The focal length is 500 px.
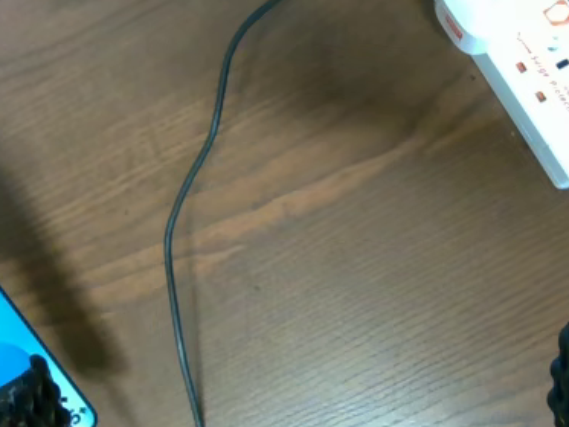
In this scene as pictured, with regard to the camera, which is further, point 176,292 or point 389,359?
point 176,292

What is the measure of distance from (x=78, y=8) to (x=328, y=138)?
0.749ft

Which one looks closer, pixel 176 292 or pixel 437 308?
pixel 437 308

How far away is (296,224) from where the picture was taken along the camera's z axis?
13.48 inches

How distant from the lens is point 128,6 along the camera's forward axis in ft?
1.272

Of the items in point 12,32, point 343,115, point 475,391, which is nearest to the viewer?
point 475,391

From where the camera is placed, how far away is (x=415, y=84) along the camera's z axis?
1.127ft

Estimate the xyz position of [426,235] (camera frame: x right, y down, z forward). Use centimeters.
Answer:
(9.5, 1.5, 32.8)

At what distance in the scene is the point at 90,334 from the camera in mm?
354

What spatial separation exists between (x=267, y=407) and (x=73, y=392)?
12.1cm

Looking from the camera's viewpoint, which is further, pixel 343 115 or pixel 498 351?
pixel 343 115

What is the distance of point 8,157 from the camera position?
1.262 feet

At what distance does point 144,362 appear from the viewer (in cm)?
34.5

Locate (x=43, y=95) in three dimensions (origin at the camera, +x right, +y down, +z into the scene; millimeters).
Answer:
(-188, -92, 388)

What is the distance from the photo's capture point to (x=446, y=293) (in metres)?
0.321

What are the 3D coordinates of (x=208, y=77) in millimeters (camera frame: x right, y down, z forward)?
(-56, -101, 369)

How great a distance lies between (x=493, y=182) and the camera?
1.070ft

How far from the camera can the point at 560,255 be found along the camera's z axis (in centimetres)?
31.3

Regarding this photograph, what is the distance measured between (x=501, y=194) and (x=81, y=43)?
332 millimetres

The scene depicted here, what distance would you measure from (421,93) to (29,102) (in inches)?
11.73

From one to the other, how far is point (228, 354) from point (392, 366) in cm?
11.0

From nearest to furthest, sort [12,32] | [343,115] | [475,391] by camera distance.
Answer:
[475,391], [343,115], [12,32]

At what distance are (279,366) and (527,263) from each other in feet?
0.574
